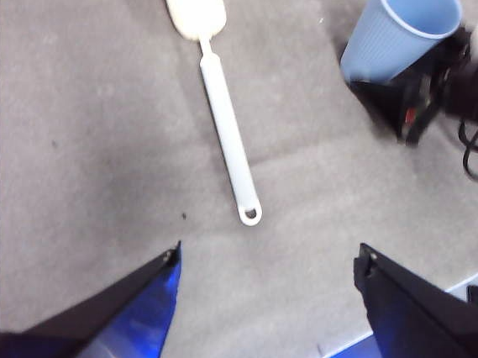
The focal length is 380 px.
Q1. From the wrist camera's view, if the gripper slides right, is it moving toward or away from the cup?
A1. toward

Q2. To fix the centring error on the cup, should the camera be rotated right or left?
A2. right

